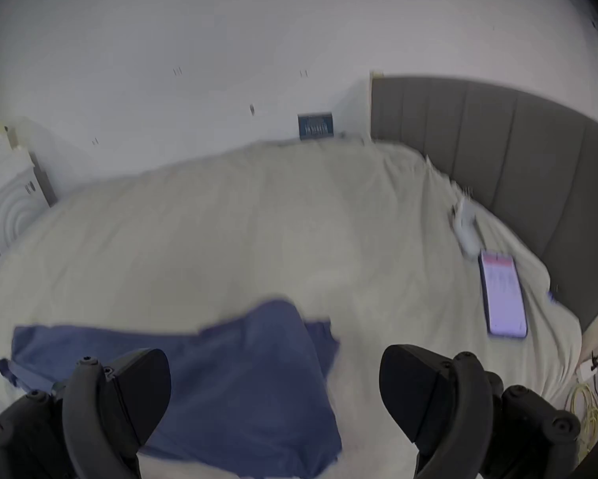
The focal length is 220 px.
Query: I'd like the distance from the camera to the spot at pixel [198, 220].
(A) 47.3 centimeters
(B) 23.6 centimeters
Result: (A)
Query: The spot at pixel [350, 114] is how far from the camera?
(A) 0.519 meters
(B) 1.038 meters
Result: (B)
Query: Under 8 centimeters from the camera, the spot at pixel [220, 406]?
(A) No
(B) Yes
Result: (A)
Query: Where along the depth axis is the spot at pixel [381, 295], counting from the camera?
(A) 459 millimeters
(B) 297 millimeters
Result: (B)
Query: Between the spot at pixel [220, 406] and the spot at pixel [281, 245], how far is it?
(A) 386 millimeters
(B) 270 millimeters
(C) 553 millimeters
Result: (B)
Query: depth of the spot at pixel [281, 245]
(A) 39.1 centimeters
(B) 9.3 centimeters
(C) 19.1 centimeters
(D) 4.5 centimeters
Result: (A)
